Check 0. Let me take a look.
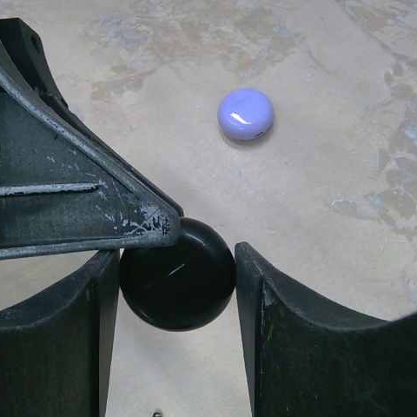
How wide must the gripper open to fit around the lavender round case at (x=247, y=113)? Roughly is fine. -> 5cm
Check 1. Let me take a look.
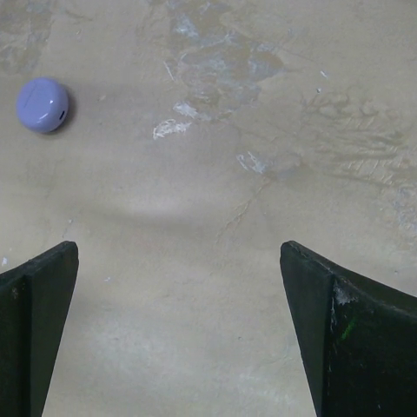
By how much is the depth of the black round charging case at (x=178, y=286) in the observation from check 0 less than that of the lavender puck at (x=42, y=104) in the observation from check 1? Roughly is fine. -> 16cm
